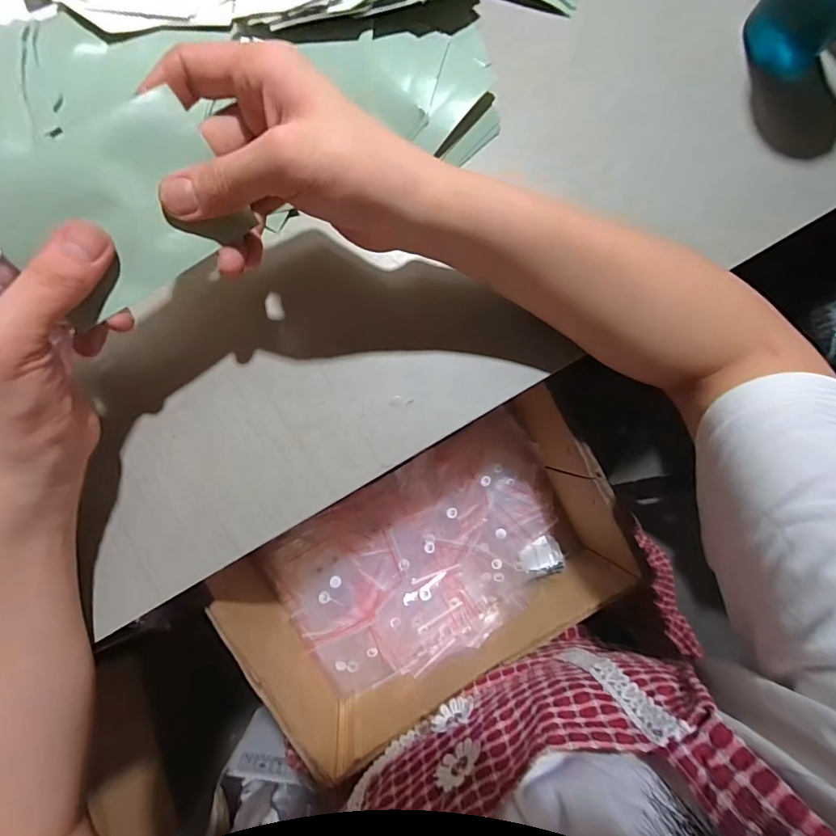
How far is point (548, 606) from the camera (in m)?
0.347
